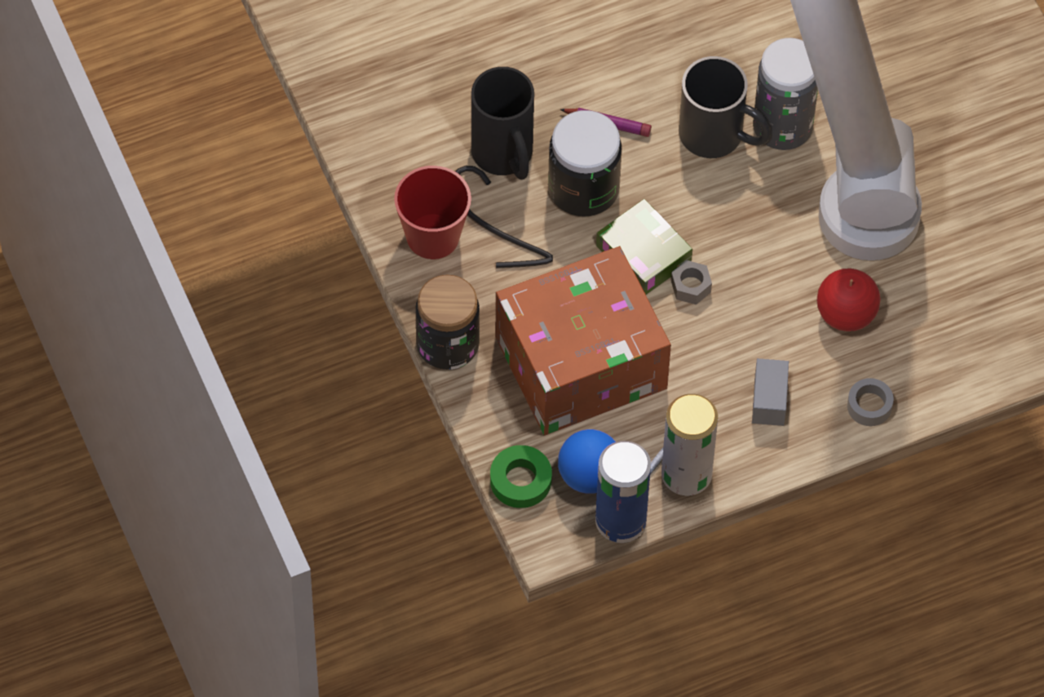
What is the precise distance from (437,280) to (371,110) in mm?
294

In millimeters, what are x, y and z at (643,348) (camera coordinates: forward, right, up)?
(4687, 126, 0)

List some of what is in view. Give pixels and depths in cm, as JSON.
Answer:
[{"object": "box", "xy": [646, 244], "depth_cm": 482.6}, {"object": "jar", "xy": [786, 94], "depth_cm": 481.8}]

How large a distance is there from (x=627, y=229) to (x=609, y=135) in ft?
0.347

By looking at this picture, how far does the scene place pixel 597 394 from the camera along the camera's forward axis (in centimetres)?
471.7

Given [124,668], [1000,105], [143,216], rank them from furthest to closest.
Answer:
1. [124,668]
2. [1000,105]
3. [143,216]

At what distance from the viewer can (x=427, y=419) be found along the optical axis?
18.771 ft

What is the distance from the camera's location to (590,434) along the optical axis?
15.346 ft

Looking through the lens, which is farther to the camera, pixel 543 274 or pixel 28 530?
pixel 28 530

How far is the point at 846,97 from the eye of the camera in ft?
15.110

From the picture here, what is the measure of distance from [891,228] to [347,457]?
3.574 ft

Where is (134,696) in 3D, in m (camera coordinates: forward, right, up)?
(5.532, -0.472, -0.424)

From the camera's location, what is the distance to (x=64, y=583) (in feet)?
18.386

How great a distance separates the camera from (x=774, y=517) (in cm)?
566.0

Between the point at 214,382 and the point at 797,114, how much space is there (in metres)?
0.760

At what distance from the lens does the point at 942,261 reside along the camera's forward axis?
4.855 m

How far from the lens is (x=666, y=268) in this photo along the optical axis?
4.814 meters

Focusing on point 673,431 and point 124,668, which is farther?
point 124,668
